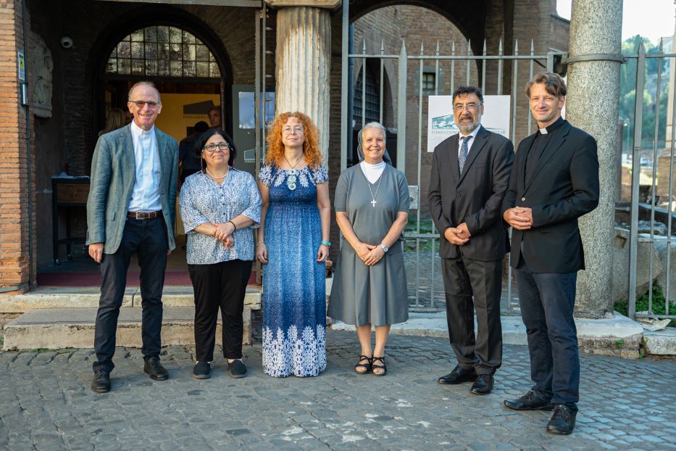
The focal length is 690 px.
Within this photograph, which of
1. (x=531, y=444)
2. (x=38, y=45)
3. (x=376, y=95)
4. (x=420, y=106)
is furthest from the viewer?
(x=376, y=95)

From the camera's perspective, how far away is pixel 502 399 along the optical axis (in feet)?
15.2

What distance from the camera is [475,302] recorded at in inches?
189

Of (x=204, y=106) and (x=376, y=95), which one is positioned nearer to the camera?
(x=204, y=106)

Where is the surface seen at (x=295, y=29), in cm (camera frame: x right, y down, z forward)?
(-39, -180, 632)

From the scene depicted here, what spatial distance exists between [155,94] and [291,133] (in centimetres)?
101

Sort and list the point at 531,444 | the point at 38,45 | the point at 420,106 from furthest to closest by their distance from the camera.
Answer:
the point at 38,45, the point at 420,106, the point at 531,444

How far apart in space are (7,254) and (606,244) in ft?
17.7

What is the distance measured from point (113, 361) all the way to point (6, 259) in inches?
62.5

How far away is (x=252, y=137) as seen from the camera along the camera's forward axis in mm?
9625

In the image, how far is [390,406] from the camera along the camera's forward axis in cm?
446

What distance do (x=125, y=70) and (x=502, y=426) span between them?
27.1 ft

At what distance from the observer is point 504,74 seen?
32.3 ft

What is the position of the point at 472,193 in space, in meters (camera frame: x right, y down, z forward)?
(0.92, -0.21, 4.67)

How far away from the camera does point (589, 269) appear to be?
626cm

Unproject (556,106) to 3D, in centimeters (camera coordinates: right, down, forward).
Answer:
(131, -72, 414)

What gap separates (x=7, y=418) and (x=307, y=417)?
181cm

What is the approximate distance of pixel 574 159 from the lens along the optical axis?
4023 mm

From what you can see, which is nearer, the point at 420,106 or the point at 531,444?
the point at 531,444

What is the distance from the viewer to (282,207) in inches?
201

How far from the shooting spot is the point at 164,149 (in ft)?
16.5

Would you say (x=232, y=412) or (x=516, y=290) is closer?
(x=232, y=412)

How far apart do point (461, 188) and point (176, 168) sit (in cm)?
212
